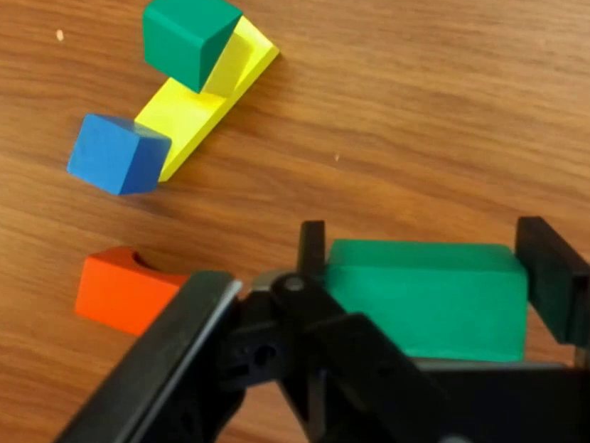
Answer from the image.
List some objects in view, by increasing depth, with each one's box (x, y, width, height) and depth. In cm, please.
blue block: [68, 114, 103, 81]; 24.1 cm
orange arch block: [75, 247, 113, 88]; 25.5 cm
yellow block: [135, 17, 144, 164]; 26.7 cm

